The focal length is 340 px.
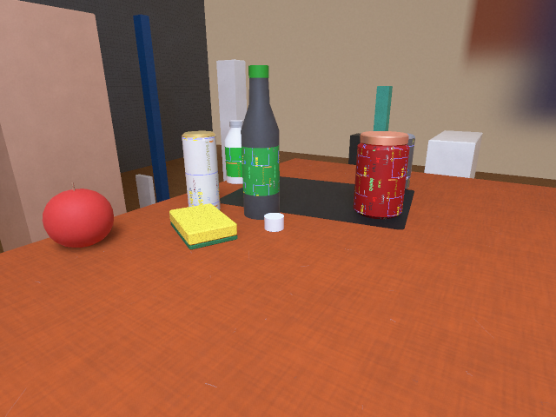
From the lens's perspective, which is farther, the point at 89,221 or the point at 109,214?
the point at 109,214

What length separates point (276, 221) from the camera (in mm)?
498

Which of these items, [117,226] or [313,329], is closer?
[313,329]

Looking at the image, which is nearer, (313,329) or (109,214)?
(313,329)

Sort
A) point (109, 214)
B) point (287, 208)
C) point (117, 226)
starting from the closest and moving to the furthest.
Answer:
point (109, 214)
point (117, 226)
point (287, 208)

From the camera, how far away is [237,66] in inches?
77.69

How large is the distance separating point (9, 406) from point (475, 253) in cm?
48.3

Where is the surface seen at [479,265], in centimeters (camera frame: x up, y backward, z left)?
(-6.7, -40.5, -23.9)

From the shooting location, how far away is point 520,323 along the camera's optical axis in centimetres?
30.5

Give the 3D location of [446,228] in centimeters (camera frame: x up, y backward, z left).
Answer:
(-2.9, -51.4, -25.3)

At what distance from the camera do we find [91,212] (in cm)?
43.0

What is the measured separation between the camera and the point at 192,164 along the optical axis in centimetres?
53.8

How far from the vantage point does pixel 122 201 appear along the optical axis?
1877 millimetres

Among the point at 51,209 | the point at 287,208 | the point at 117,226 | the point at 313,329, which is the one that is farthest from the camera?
the point at 287,208

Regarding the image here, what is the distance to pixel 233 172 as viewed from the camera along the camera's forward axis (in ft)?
2.476

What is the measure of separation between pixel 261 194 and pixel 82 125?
4.806 feet

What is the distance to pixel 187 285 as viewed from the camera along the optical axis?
0.367 metres

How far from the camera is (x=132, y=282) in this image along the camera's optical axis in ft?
1.224

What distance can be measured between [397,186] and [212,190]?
0.293m

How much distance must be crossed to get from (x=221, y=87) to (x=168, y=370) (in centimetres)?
199.0

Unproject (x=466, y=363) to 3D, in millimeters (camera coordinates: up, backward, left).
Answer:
(-118, -261, -144)

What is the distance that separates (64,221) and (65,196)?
0.033m

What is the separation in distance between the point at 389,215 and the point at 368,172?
0.077 metres
